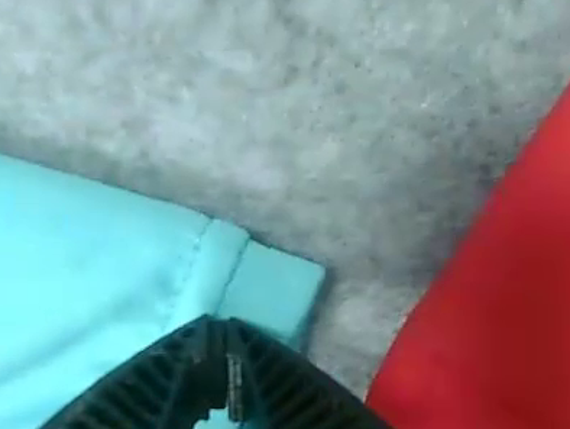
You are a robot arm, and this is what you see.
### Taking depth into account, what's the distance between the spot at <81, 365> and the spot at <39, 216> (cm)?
3.4 centimetres.

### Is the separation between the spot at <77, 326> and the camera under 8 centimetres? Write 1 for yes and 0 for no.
0

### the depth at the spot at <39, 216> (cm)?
12.2 centimetres.

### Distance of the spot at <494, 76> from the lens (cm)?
11.7 centimetres.

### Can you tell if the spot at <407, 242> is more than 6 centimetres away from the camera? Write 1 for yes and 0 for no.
1

